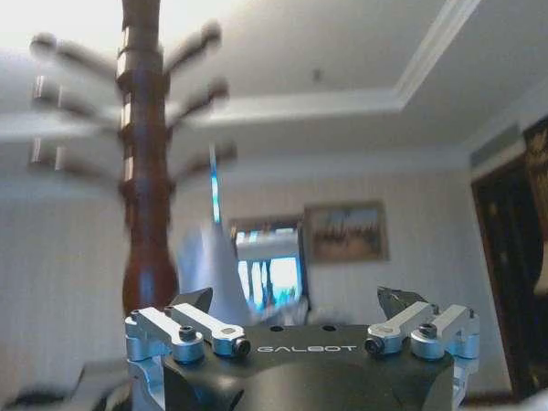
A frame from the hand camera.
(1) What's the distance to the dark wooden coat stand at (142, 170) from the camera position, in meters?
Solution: ~0.54 meters.
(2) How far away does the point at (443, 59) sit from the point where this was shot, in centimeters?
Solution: ~227 centimeters.
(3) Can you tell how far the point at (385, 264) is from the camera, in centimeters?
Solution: ~355 centimeters.
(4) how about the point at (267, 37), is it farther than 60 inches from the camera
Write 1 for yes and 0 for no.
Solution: 1
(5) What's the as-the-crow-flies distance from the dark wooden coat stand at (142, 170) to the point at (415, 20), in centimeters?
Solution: ~212 centimeters.
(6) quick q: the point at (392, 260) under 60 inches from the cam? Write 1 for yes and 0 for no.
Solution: 0
